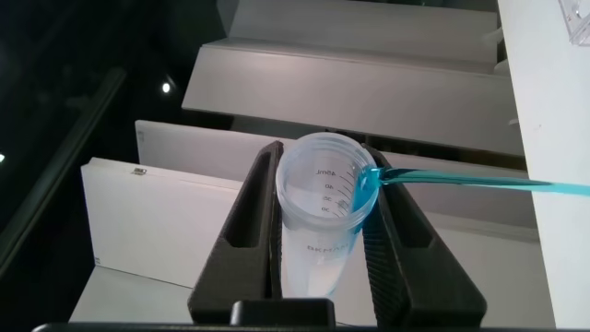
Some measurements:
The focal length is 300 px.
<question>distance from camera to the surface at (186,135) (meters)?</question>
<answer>It's 1.227 meters away.</answer>
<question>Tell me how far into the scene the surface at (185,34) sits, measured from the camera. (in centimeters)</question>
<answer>It's about 262.4 centimeters away.</answer>
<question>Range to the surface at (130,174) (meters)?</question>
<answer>Its depth is about 1.014 meters.</answer>
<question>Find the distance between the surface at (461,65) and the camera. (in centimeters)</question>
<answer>170.1 centimeters from the camera.</answer>
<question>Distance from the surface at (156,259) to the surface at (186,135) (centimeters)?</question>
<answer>My estimate is 49.7 centimeters.</answer>
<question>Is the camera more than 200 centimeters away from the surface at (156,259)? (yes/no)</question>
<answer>No</answer>
